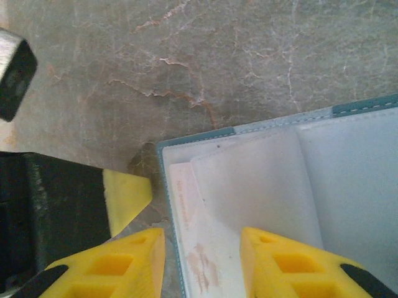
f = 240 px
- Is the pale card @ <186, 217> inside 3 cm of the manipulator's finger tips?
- Nope
